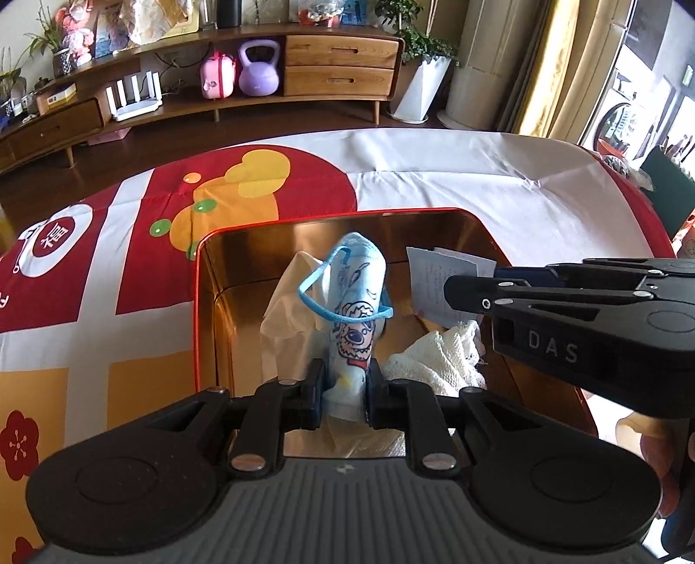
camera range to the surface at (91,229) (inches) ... 9.8
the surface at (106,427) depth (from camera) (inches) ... 6.0
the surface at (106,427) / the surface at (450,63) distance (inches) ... 75.7
